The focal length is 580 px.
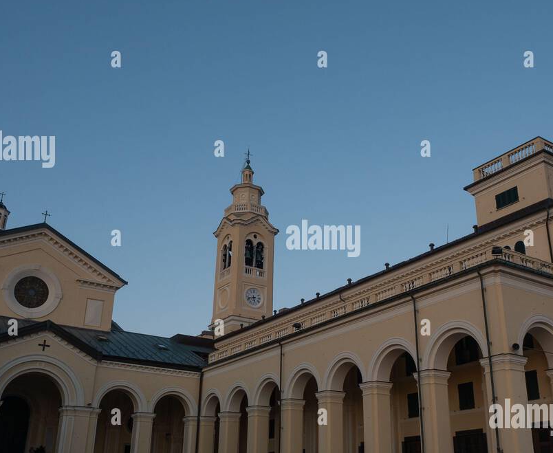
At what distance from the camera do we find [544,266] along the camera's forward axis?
23521mm

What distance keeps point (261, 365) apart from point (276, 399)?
395 centimetres

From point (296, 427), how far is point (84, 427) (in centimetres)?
1142

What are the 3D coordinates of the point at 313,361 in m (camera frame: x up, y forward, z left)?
(-6.79, 28.47, -1.88)

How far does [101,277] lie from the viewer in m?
40.1

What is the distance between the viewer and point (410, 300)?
23.9 m

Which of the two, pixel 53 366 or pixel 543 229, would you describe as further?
pixel 53 366

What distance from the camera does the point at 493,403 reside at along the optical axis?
64.1ft

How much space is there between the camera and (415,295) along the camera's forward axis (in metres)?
23.6

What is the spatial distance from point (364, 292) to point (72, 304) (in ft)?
63.6

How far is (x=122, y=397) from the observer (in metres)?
38.6

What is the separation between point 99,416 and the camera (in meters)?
37.7

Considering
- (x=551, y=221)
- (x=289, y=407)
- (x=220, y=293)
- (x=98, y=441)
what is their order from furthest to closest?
(x=220, y=293) > (x=98, y=441) > (x=289, y=407) > (x=551, y=221)

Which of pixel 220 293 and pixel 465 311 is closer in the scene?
pixel 465 311

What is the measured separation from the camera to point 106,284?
40159mm

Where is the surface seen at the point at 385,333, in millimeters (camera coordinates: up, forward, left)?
(-4682, 24656, -4757)

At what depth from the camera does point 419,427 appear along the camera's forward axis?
24.7 m

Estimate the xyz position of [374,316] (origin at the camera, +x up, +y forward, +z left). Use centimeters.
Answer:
(-406, 2550, -441)

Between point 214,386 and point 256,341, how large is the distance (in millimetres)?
3907

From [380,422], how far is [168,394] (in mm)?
16810

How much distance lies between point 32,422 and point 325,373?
59.1 feet

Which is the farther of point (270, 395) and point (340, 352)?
point (270, 395)

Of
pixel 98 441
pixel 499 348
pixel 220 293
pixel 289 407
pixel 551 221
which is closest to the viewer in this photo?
pixel 499 348
